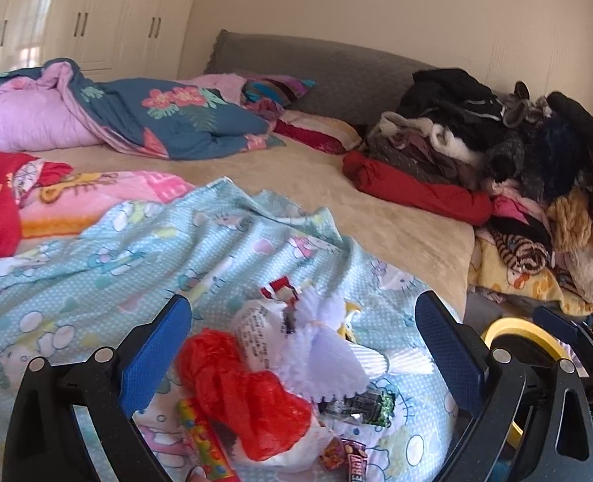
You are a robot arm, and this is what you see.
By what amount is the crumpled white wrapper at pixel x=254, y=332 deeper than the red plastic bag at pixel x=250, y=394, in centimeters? 7.5 cm
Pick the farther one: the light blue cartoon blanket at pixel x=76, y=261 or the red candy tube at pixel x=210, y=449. the light blue cartoon blanket
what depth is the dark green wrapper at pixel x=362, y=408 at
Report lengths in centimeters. 22.6 cm
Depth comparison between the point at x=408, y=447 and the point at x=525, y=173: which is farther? the point at x=525, y=173
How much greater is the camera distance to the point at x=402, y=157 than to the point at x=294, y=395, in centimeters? 68.9 cm
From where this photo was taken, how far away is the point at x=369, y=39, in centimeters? 140.3 cm
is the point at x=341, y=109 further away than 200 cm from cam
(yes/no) no
